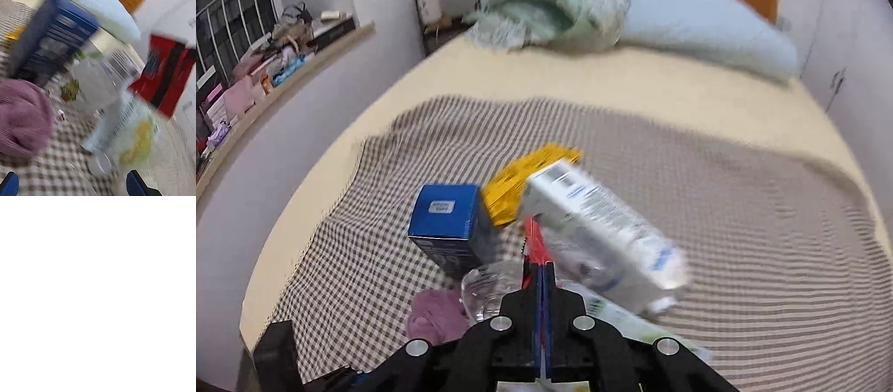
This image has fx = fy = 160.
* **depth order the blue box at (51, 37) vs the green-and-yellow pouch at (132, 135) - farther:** the green-and-yellow pouch
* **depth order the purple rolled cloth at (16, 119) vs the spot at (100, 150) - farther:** the spot at (100, 150)
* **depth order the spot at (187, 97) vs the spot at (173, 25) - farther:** the spot at (173, 25)
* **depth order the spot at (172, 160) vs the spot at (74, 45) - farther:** the spot at (172, 160)
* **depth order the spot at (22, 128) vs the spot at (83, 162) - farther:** the spot at (83, 162)
